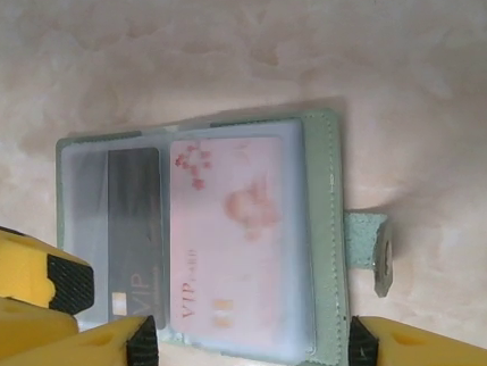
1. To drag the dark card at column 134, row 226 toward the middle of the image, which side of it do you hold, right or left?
Right
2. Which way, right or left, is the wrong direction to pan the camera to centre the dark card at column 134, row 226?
Right
